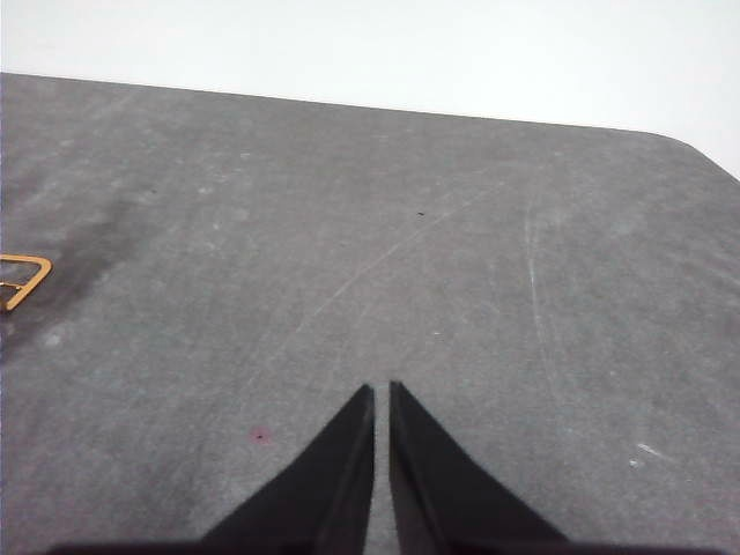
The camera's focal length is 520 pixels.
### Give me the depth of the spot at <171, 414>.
The spot at <171, 414> is at a depth of 253 millimetres.

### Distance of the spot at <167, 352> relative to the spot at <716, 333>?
A straight line from the spot at <716, 333> to the spot at <167, 352> would be 350 millimetres long.

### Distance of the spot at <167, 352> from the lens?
The distance from the camera to the spot at <167, 352> is 287 millimetres.

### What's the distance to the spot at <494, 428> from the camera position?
In camera coordinates, the spot at <494, 428> has a depth of 266 millimetres.

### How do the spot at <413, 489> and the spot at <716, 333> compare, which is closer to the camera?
Comparing the spot at <413, 489> and the spot at <716, 333>, the smaller distance from the camera belongs to the spot at <413, 489>.

